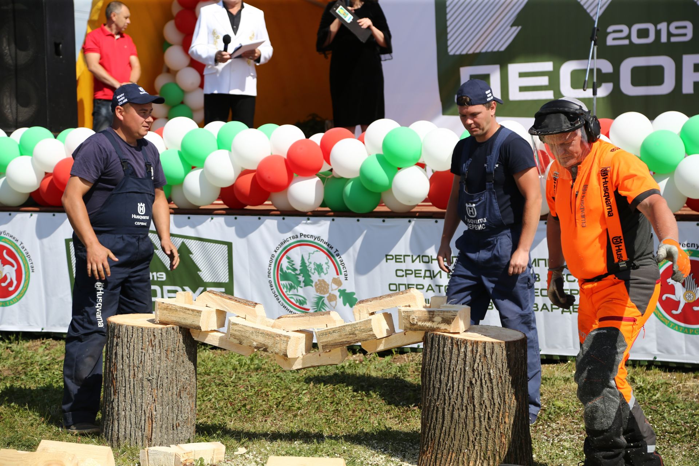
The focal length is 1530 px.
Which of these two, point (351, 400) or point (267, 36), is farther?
point (267, 36)

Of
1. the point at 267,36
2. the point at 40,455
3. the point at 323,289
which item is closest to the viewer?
the point at 40,455

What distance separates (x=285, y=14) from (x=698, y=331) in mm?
11651

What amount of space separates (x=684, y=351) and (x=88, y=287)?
4.33 metres

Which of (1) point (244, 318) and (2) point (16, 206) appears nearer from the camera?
(1) point (244, 318)

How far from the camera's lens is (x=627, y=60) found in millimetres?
15469

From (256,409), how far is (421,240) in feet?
7.38

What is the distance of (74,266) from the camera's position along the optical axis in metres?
13.3

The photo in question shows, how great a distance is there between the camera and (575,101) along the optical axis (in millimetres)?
7070

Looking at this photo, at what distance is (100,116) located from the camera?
1656 centimetres

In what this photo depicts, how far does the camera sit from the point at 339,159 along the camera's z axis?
11.7 m

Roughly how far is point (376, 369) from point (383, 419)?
1.93 meters

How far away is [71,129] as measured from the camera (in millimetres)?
13680

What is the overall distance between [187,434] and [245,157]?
13.1 feet

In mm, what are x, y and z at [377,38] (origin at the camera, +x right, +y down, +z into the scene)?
(269, -1858, 14578)

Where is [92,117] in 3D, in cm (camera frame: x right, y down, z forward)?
(-293, -132, 1747)

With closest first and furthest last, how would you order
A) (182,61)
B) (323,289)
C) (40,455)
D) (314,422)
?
(40,455) < (314,422) < (323,289) < (182,61)

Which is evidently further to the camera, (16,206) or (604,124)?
(16,206)

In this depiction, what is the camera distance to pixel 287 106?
74.0 feet

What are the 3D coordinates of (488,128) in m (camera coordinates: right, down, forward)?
(0.82, -0.62, 9.05)

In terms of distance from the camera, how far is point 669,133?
1035 cm

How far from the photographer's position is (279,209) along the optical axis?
12641mm

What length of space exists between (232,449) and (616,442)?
268 centimetres
